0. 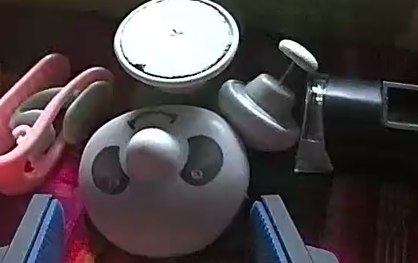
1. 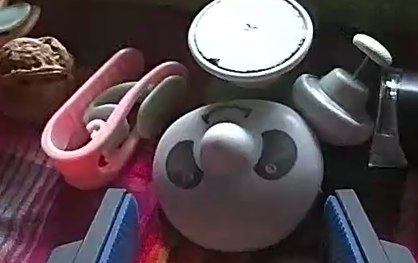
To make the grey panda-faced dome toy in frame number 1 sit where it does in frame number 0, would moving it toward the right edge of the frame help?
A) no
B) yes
A) no
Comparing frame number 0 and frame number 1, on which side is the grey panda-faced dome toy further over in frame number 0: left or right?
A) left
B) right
A) left
